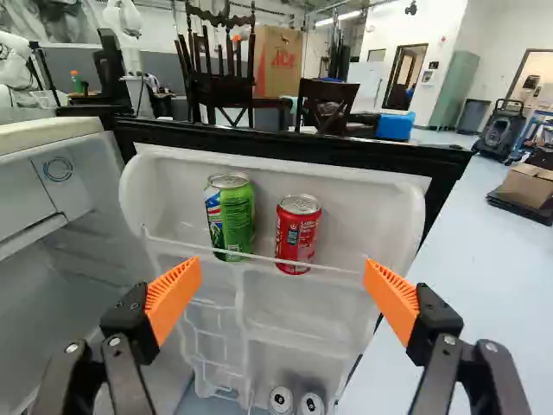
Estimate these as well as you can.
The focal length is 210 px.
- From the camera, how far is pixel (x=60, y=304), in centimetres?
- Maybe 47.6 cm.
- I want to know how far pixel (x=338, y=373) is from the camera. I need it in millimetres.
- It's roughly 443 mm from the lens.
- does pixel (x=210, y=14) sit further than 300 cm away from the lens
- no
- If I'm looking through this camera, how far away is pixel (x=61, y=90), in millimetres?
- Roughly 2067 mm.
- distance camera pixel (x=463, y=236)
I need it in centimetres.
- About 149.4 cm.
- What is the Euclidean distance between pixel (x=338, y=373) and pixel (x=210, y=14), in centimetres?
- It's about 223.1 cm.
